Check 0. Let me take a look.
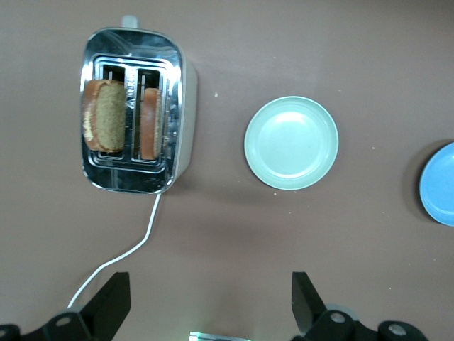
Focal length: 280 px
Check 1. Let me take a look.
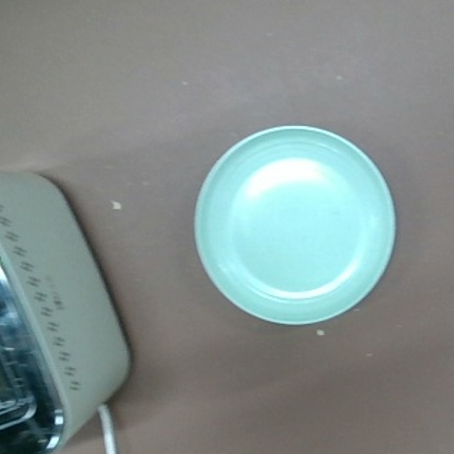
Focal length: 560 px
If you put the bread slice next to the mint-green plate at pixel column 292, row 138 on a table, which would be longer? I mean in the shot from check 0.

The mint-green plate.

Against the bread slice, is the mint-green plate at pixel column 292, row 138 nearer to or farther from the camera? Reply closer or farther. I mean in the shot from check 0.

Farther.

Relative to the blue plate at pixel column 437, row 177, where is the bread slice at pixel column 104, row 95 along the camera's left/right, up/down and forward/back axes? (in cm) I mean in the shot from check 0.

Left: 64.6 centimeters, then up: 12.0 centimeters, then back: 22.8 centimeters.

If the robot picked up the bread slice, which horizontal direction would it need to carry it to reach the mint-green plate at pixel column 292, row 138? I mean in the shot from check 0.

Right.

